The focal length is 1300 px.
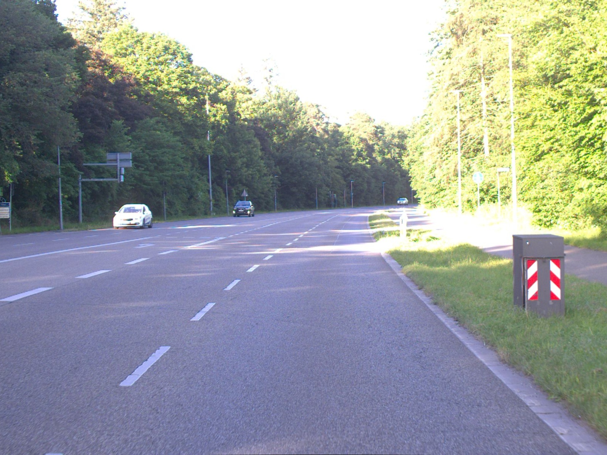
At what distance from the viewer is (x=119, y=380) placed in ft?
37.5

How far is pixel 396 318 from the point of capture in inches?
693

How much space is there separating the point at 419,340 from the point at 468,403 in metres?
4.67

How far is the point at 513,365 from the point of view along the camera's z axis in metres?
12.4

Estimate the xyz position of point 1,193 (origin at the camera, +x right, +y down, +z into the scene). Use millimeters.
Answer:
(-17423, -1970, 75059)

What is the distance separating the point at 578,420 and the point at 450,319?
8.20 meters

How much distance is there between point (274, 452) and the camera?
8155 millimetres

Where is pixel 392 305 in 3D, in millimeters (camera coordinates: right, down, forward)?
(1361, 1181, 19913)

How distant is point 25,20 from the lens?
73712mm

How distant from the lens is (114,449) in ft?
27.0

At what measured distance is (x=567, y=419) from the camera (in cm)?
952

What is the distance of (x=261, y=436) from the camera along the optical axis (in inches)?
345

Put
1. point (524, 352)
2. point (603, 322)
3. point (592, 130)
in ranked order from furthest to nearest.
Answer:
point (592, 130)
point (603, 322)
point (524, 352)

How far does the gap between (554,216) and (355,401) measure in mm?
40104

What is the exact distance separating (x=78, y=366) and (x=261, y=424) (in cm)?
365

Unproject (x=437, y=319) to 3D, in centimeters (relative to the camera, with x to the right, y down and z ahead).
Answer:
(180, 123, 1742)

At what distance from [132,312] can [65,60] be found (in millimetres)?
57947

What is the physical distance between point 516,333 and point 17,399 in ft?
20.3

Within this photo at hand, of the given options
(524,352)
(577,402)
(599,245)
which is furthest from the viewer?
(599,245)

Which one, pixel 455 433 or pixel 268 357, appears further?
pixel 268 357

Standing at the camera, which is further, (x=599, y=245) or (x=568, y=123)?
(x=568, y=123)

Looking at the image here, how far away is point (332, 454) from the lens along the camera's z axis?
26.5ft
